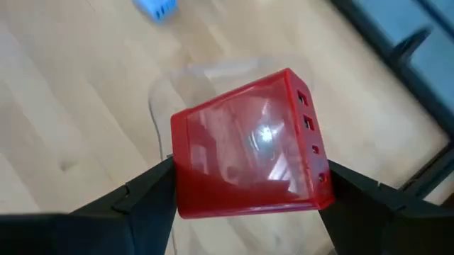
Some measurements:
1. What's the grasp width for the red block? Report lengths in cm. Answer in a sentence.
For the red block, the width is 5.8 cm.
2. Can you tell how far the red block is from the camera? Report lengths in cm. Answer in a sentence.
The red block sits 7.9 cm from the camera.
